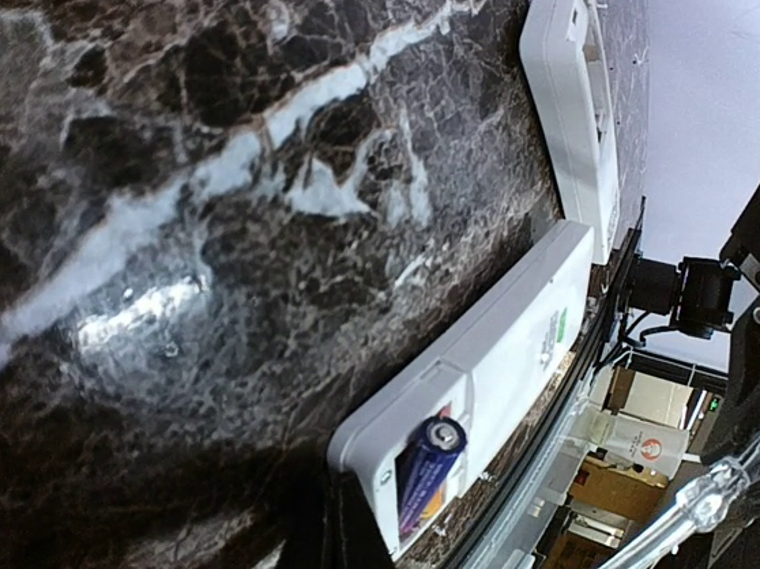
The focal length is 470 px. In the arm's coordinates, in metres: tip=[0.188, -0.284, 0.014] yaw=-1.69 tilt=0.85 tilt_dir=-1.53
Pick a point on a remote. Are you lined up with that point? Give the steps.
Remote: at (499, 392)
Going straight down, the gripper lands at: (324, 485)
Offset right in the image ~ 0.054 m
Offset up in the image ~ 0.002 m
Image right, in the arm's axes = (cos(yaw), sin(yaw)) = (cos(-1.69), sin(-1.69)) = (-0.119, -0.993)
Image up, in the arm's axes = (-sin(yaw), cos(yaw)) = (0.993, -0.119)
Move = offset right * image right + offset up * image up = 0.054 * (-0.119, -0.993) + 0.002 * (0.993, -0.119) = (-0.004, -0.054) m
Target = tip + move = (0.188, -0.284) + (-0.004, -0.054) = (0.184, -0.338) m
Distance to move = sqrt((-0.004)**2 + (-0.054)**2) = 0.054 m
Lined up (within 0.02 m)? 0.054 >= 0.02, so no
